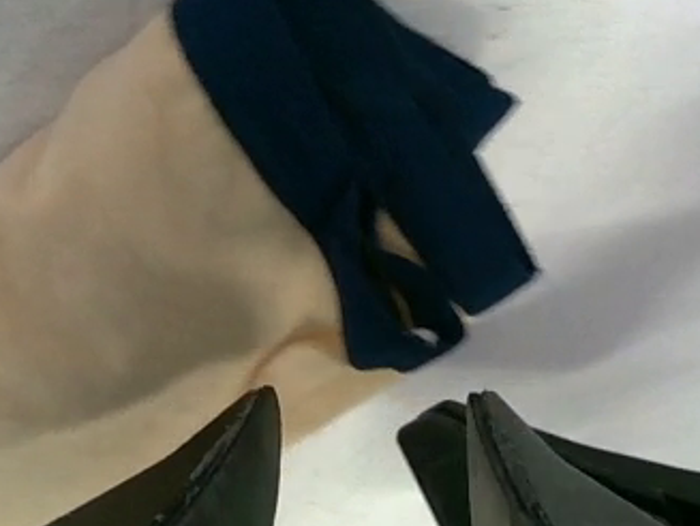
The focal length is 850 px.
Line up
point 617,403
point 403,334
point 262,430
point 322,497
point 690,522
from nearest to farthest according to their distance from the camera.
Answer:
point 262,430 → point 403,334 → point 690,522 → point 322,497 → point 617,403

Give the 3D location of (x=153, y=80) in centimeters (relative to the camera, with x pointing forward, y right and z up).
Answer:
(13.0, -2.9, 2.7)

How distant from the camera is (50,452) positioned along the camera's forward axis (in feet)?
0.507

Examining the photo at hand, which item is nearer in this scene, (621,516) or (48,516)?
(621,516)

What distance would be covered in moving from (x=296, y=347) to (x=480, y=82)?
2.41 inches

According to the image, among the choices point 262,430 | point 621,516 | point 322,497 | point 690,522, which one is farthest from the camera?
point 322,497

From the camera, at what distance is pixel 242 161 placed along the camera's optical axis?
135 mm

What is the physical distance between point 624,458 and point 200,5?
5.53 inches

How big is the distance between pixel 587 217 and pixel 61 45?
0.142 m

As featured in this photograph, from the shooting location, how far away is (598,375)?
11.29 inches

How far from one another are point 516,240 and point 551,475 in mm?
62

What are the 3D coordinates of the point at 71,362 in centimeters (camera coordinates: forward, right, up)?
(14.5, -4.7, -1.7)

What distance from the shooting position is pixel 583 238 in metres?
0.229

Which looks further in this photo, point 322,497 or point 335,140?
point 322,497

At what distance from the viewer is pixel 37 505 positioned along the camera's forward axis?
0.531 ft

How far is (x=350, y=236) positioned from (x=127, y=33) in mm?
48

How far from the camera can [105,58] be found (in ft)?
0.452

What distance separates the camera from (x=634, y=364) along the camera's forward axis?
29.5 centimetres

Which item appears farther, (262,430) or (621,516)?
(262,430)

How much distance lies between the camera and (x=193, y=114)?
13.1 cm

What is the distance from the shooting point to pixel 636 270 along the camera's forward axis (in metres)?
0.253

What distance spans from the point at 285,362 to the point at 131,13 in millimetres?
67

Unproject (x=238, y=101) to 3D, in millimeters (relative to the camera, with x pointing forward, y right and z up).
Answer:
(130, -17, 24)
